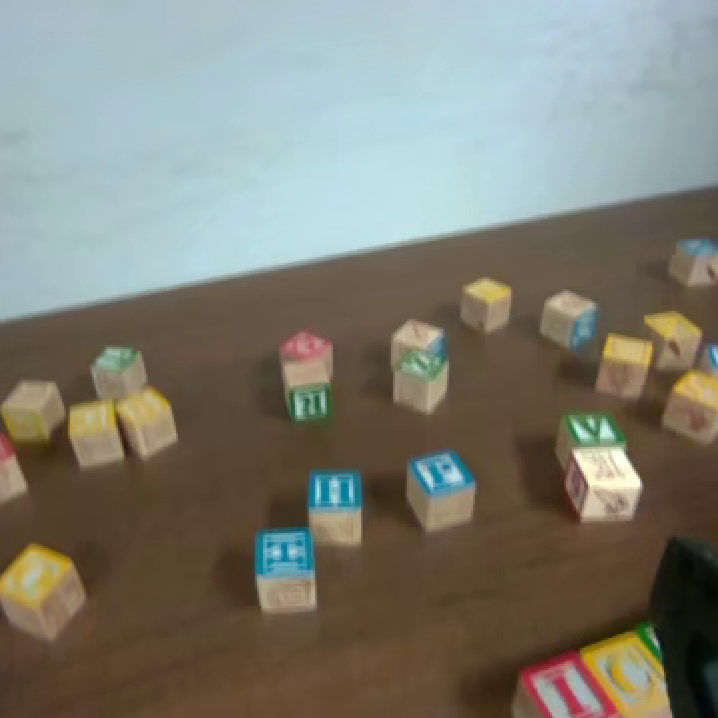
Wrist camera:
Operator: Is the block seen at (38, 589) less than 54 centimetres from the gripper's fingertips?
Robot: Yes
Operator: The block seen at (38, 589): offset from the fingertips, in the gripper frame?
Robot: Left: 13.1 centimetres, down: 18.1 centimetres, forward: 17.6 centimetres
